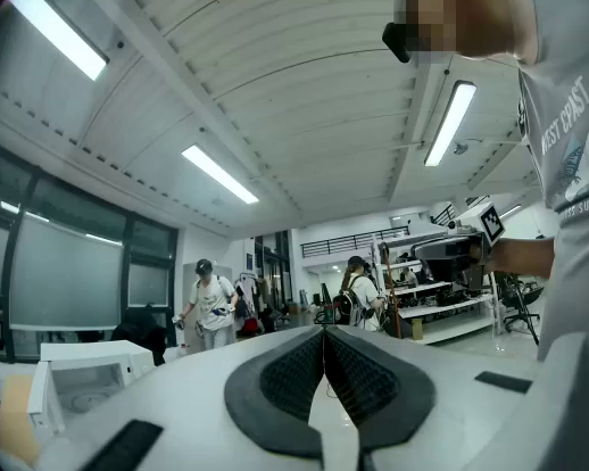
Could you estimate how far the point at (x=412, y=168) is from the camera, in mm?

Roughly 2405mm.

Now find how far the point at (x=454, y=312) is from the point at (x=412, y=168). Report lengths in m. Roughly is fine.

Estimated: 2.93m.

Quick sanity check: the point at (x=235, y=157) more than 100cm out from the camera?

yes

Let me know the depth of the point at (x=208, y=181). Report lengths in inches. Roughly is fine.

I'd estimate 102in.

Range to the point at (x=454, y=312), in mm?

The depth is 2300mm.

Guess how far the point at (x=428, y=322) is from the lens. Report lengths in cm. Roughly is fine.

It's 242cm away.

